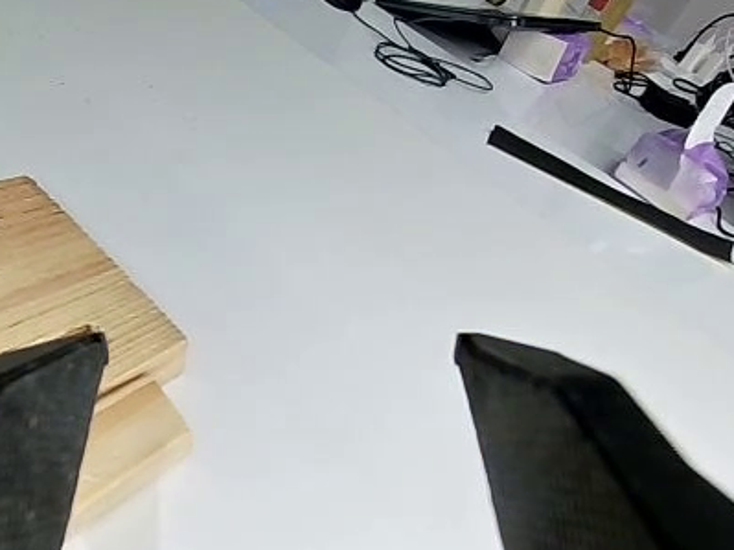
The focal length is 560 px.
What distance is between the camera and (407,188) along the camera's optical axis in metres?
0.462

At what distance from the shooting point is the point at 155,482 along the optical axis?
0.205m

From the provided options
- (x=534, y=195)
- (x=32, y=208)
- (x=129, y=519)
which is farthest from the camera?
(x=534, y=195)

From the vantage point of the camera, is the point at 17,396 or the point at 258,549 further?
the point at 258,549

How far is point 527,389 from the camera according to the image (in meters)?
0.078

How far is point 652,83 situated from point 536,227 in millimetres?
639

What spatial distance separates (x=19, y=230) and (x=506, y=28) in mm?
791

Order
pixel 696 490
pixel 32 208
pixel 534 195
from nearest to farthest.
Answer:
pixel 696 490 < pixel 32 208 < pixel 534 195

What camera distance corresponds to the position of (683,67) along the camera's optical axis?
1.164 metres

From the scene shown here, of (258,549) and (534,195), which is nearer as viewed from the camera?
(258,549)

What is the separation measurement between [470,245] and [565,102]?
19.04 inches

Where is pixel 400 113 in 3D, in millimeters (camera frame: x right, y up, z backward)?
(31, 160, -574)

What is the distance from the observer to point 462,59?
79.5cm

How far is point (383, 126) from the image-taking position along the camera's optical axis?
1.757 ft

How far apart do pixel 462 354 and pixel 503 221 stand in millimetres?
400

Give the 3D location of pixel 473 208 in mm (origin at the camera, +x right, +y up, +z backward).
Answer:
(87, 54, -482)

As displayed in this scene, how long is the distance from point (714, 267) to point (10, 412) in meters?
0.638

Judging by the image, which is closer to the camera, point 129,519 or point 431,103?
point 129,519

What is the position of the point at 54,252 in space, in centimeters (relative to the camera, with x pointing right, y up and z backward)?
(-13.9, 1.0, -23.7)

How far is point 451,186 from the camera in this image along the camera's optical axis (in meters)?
0.495

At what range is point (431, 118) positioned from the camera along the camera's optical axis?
23.63 inches

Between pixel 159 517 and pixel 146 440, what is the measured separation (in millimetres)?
29

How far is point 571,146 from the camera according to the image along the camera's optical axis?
697 millimetres
